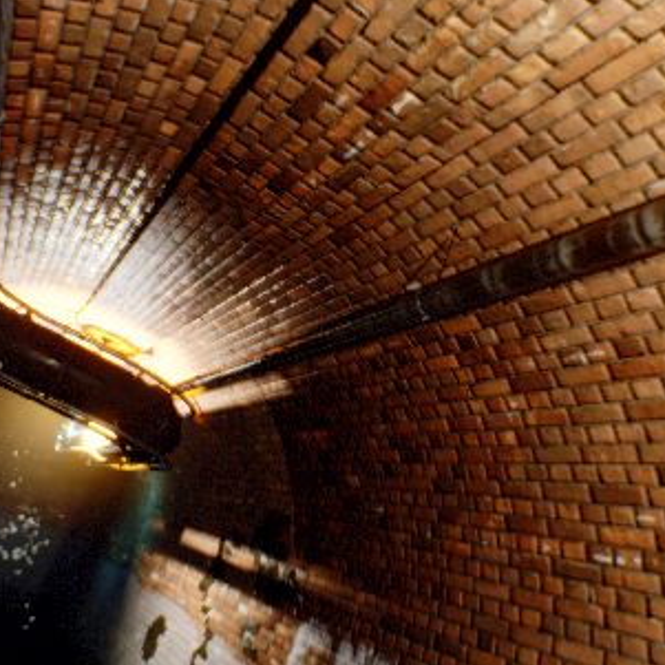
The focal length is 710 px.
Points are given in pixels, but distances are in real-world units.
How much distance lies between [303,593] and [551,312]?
143 inches

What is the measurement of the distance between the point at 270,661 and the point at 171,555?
12.7 ft

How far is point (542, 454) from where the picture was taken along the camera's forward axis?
365cm

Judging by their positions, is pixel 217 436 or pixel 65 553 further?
pixel 65 553

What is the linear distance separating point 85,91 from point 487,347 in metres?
2.35

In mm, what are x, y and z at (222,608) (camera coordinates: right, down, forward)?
(-1165, 2865, 7275)

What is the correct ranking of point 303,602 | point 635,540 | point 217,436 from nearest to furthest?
point 635,540, point 303,602, point 217,436

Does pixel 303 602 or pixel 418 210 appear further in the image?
pixel 303 602

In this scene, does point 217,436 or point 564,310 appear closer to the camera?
point 564,310

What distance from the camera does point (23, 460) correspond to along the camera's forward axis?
14204mm

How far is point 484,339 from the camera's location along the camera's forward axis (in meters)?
3.72

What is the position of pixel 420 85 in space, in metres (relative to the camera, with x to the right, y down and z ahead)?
(0.31, -0.89, 2.57)

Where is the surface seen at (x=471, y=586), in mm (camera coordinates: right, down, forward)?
(788, 1467, 4153)

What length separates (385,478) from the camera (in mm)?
4993

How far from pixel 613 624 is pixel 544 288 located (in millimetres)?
1542

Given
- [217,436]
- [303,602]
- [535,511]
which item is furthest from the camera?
[217,436]

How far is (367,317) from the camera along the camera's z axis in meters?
3.58

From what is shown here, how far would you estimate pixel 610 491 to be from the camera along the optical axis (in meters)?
3.31

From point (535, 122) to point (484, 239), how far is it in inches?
28.7

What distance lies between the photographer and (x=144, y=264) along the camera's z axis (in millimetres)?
5258

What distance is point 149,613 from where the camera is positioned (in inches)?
363

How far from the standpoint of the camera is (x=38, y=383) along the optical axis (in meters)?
4.99

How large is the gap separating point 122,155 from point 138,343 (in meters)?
3.94
